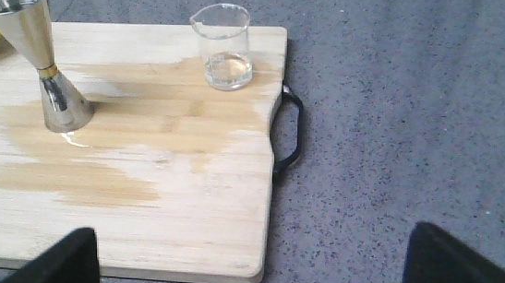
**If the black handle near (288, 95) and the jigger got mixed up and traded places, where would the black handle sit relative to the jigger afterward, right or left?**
Left

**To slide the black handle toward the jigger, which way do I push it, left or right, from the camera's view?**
Left

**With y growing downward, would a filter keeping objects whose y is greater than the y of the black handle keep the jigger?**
No

